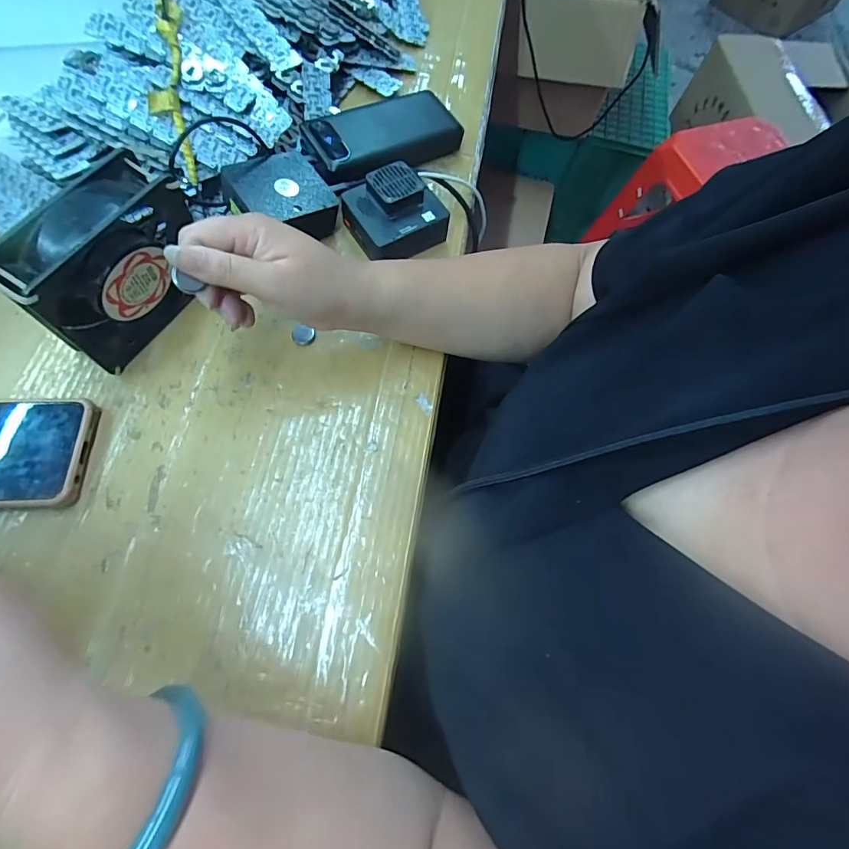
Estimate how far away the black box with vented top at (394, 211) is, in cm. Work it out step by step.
Edge pixels: (369, 173), (424, 252)
Actual size ≈ 8.8 cm
Apparent size = √((424 - 369)² + (252 - 173)²) = 96 px
Focal length ≈ 460 px
Depth = focal length · actual size / apparent size = 460 · 8.8 / 96 = 42.2 cm
